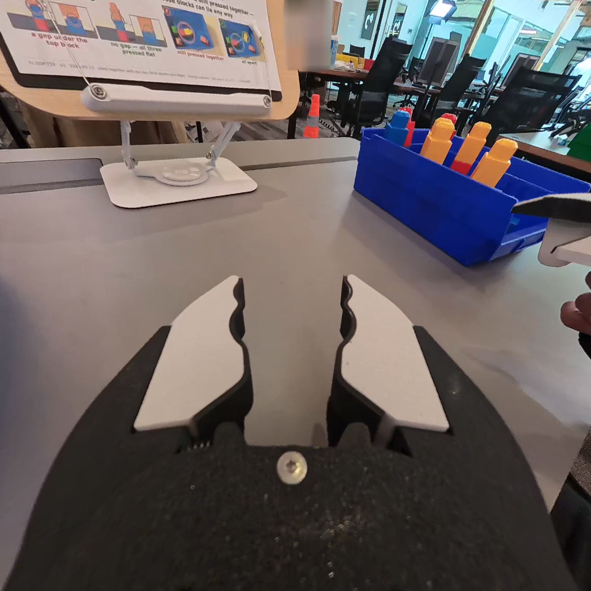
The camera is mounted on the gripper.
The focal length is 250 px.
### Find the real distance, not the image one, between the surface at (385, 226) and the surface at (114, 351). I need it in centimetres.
39.5 cm

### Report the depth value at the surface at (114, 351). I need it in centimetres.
20.0 cm

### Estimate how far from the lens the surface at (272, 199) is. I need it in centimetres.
42.6 cm

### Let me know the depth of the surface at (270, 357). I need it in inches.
8.4 in

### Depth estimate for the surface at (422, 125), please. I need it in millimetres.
2980 mm

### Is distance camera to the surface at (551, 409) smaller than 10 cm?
No

